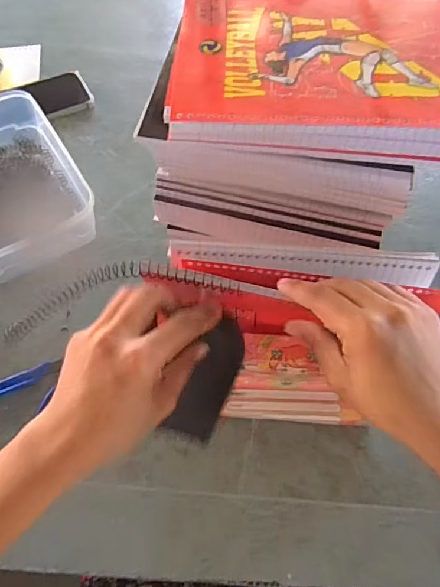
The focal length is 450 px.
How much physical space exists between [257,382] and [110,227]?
0.878 feet

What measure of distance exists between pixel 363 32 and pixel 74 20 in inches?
26.12

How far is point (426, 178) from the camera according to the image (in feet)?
2.049

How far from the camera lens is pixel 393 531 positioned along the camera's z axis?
401 mm

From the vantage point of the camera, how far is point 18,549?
15.83 inches

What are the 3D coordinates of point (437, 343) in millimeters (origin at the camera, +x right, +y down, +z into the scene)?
(129, 30, 261)

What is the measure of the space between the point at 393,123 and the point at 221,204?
0.528 ft

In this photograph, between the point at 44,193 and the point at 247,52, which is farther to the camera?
the point at 44,193

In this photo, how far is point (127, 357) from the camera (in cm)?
25.6

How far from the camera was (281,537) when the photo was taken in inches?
16.04

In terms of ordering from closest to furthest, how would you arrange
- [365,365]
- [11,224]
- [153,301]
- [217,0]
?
1. [365,365]
2. [153,301]
3. [217,0]
4. [11,224]

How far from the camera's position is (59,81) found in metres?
0.665

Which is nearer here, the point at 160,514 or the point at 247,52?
the point at 247,52

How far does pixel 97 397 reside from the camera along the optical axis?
10.18 inches

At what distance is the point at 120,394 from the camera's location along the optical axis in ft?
0.847

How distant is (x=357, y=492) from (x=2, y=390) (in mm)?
357

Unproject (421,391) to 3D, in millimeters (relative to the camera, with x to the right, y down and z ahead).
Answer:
(113, 54, 248)

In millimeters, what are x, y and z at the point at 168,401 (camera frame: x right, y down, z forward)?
(-32, 68, 291)

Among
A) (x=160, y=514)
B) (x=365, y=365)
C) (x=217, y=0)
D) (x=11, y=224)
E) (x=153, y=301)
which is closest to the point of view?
(x=365, y=365)

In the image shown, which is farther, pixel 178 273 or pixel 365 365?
pixel 178 273

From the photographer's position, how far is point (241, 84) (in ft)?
0.919

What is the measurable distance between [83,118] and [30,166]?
0.114m
